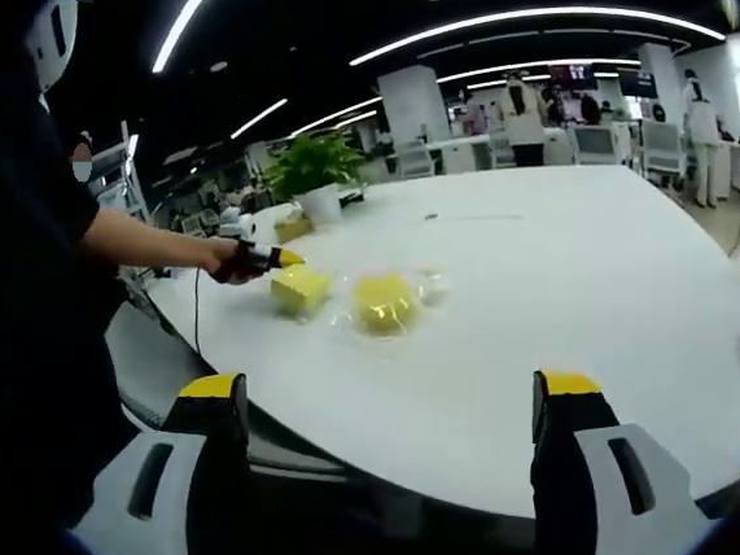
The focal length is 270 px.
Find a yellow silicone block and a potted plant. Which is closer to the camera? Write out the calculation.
Yellow silicone block: pixel (384, 300), depth ~ 35.0 cm
Potted plant: pixel (306, 173), depth ~ 88.2 cm
Depths: 35.0 < 88.2
Closer: yellow silicone block
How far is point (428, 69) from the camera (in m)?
4.67
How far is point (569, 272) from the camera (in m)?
0.33
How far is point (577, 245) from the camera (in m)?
0.39
